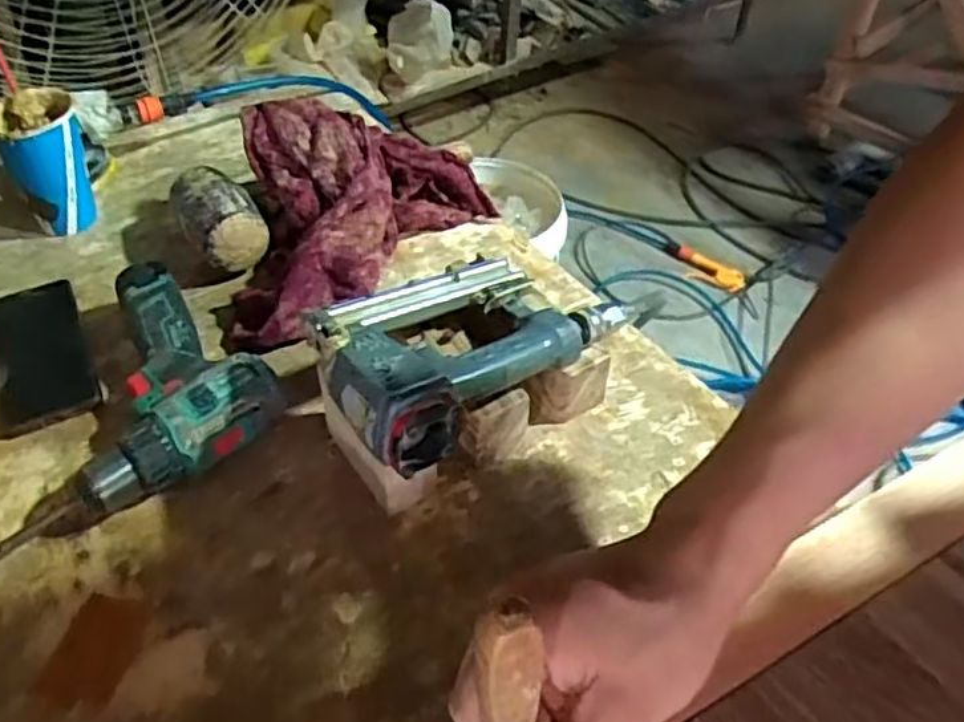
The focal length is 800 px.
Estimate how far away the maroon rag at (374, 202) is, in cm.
70.3
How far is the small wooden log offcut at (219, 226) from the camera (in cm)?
74.3
